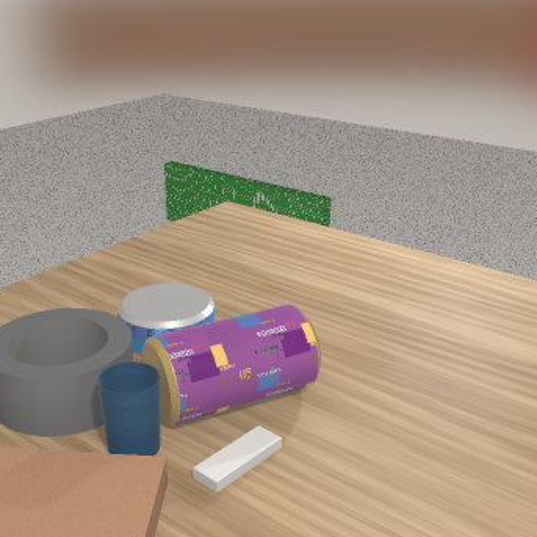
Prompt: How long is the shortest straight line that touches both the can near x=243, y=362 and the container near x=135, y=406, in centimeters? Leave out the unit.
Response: 0.6

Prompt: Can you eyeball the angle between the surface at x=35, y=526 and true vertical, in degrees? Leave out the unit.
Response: 90

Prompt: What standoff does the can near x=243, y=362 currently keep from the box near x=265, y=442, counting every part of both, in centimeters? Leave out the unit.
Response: 2.2

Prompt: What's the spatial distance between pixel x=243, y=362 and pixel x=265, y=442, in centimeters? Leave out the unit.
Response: 5.8

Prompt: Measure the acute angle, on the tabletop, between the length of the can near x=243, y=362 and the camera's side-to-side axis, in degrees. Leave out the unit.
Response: 29

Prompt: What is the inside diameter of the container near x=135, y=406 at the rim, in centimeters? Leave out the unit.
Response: 4.0

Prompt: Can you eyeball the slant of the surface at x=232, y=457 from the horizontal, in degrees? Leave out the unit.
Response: 1

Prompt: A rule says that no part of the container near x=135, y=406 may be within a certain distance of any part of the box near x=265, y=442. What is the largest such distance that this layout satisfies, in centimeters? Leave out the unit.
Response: 3.7

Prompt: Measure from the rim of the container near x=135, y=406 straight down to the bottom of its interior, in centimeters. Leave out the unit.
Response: 5.3

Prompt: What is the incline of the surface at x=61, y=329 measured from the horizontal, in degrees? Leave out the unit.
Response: 90

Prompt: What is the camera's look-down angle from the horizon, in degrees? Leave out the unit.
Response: 23

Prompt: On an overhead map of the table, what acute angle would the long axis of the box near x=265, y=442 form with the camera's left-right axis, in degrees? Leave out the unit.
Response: 50

